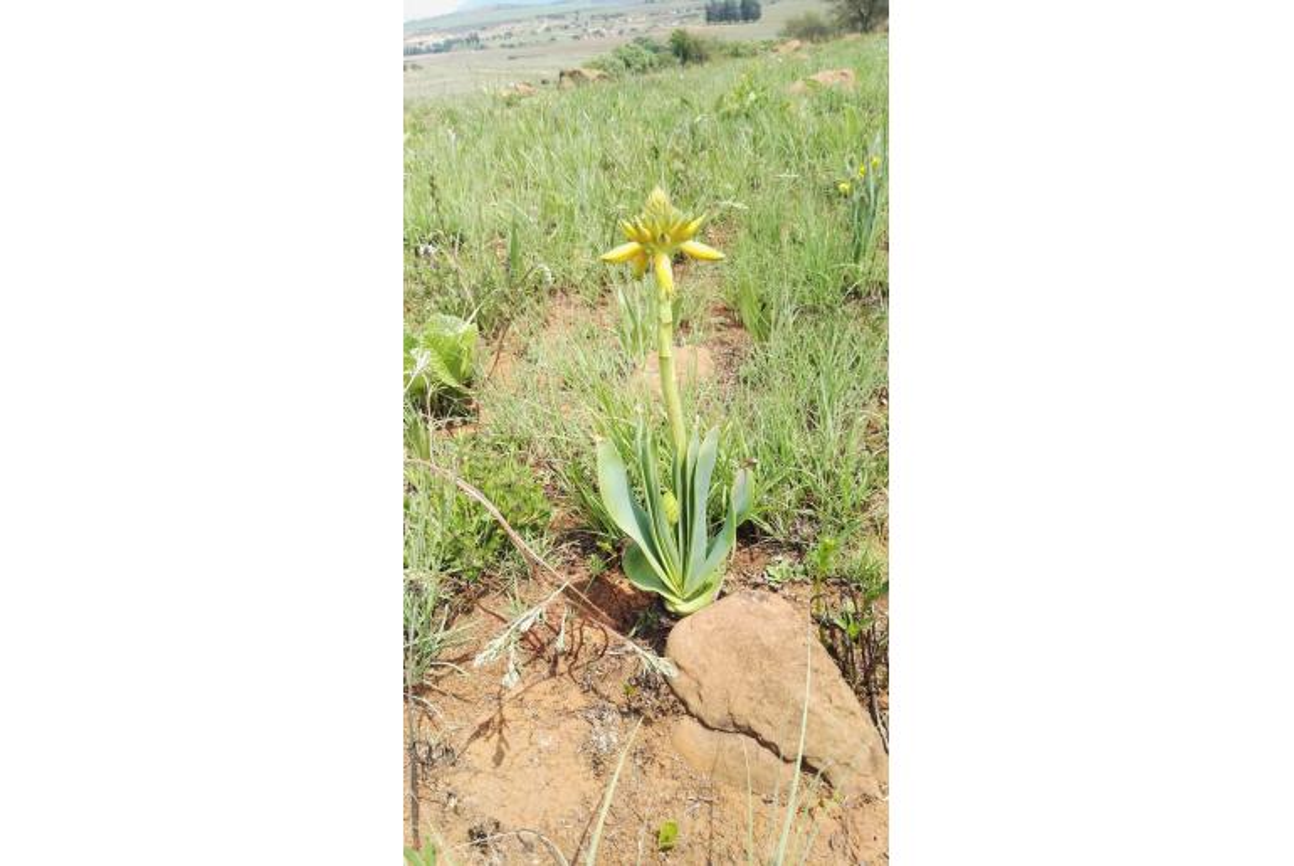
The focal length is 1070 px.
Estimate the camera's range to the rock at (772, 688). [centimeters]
The z-distance from the camera to the rock at (772, 688) is 100.9 cm.
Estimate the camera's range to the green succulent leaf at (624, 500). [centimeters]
The z-distance from the camera to the green succulent leaf at (624, 500) is 106.8 cm.
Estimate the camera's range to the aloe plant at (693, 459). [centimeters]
The z-distance from the camera to the aloe plant at (693, 459) is 106.1 cm.
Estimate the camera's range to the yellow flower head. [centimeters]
The z-distance from the camera to the yellow flower head is 100.3 cm.
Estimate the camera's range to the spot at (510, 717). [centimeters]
The z-distance from the camera to the spot at (510, 717) is 106.6 cm.
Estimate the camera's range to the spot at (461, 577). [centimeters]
The z-distance from the camera to the spot at (461, 577) is 114.7 cm.
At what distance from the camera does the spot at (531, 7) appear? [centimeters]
From where the picture was taken, the spot at (531, 7) is about 122.1 cm away.
